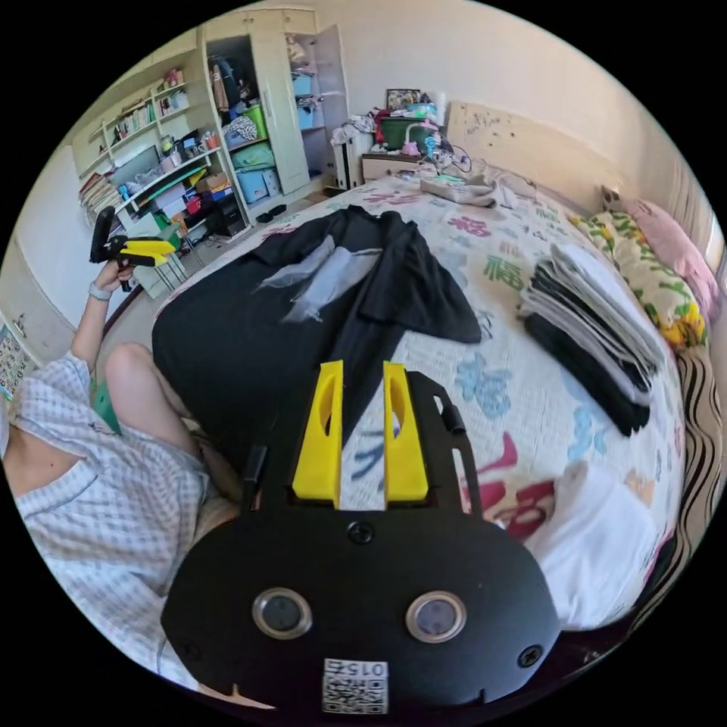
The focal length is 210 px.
Operator: Is point column 224, row 244 less than 75 cm from the camera?
Robot: No.
Operator: How far into the scene is point column 360, row 371, counting from the camera? Round it. Tell me briefly.
Robot: Somewhere near 28 cm.
Operator: How far is point column 297, row 200 from where the picture was taken? Round it. Tell me briefly.
Robot: I'd estimate 183 cm.
